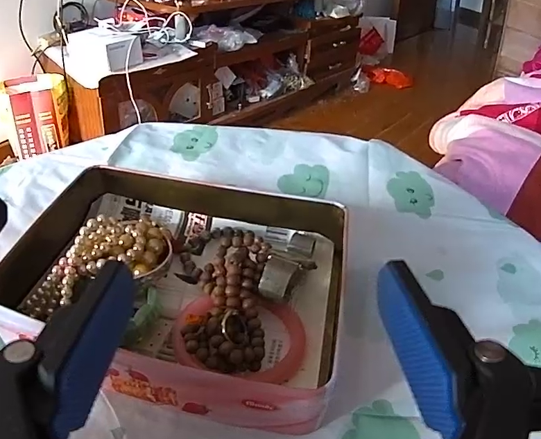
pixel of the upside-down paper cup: Can't see any upside-down paper cup.
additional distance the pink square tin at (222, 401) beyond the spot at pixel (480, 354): 4 inches.
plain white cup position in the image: Not in this picture.
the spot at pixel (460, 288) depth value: 11 inches.
